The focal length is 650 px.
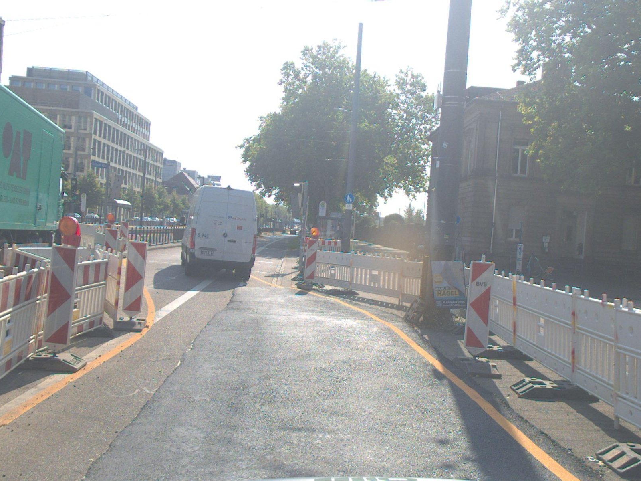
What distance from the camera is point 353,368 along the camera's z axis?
735 centimetres

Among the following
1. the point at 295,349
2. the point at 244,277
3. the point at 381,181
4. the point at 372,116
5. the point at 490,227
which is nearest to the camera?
the point at 295,349

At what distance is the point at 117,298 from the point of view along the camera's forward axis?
9.99 meters

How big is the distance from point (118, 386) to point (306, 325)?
437cm

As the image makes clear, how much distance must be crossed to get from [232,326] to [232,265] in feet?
26.6

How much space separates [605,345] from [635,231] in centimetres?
3805

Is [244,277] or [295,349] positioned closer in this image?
[295,349]

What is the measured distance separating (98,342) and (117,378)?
7.00 feet

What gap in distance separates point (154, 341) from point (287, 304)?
14.9 ft

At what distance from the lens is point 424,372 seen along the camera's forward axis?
23.9 feet

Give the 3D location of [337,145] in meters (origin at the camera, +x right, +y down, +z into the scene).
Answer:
(1.53, -8.11, 57.68)

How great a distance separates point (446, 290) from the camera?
11.6 m

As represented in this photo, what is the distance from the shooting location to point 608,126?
95.9ft

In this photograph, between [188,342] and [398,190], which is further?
[398,190]

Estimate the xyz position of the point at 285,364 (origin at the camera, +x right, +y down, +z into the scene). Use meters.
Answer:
(-0.40, 1.38, 7.56)

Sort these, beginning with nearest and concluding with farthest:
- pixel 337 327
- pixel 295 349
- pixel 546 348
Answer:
pixel 546 348 < pixel 295 349 < pixel 337 327

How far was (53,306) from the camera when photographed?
7160 millimetres

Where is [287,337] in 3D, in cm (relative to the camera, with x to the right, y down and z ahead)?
(-49, 135, 949)

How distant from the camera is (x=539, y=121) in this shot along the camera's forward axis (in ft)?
115

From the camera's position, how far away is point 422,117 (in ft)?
192

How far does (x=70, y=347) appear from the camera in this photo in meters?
7.38

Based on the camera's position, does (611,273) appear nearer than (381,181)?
Yes

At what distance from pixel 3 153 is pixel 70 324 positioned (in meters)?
6.30
